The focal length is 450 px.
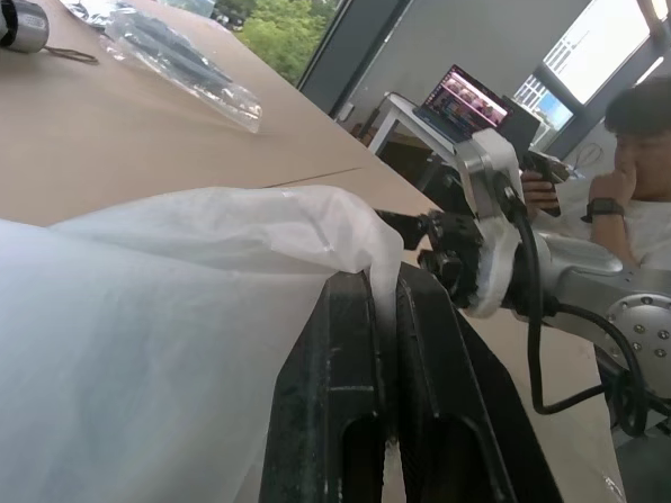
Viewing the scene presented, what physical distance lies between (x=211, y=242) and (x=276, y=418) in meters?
0.056

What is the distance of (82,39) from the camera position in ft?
1.339

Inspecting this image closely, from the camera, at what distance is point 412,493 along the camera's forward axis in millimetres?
68

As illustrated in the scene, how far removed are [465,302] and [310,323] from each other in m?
0.216

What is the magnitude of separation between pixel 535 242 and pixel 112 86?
0.351 meters

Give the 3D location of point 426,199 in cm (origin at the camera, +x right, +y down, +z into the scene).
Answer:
(13.2, -7.5, 65.2)

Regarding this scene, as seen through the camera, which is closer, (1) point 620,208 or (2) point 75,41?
(2) point 75,41

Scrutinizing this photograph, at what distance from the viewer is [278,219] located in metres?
0.106

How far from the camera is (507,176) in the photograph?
0.258m

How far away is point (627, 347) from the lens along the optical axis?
257 millimetres

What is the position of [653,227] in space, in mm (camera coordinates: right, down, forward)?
(631, -47, 880)

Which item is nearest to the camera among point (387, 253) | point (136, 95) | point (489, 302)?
point (387, 253)

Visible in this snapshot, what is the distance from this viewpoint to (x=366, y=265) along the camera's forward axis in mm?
88

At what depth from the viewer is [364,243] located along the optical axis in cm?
9.1

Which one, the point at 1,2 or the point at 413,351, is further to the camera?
the point at 1,2

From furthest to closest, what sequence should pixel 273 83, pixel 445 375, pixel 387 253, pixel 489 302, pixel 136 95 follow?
pixel 273 83 > pixel 136 95 > pixel 489 302 > pixel 387 253 > pixel 445 375

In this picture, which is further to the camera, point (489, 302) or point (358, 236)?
point (489, 302)

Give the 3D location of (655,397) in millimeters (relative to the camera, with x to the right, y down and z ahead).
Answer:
(191, 87, 263)

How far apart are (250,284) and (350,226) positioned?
0.028m

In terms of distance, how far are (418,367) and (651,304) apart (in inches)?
10.01

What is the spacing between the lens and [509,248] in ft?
0.867

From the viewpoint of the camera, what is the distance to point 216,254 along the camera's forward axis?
0.346ft

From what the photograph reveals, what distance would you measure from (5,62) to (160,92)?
0.131 metres
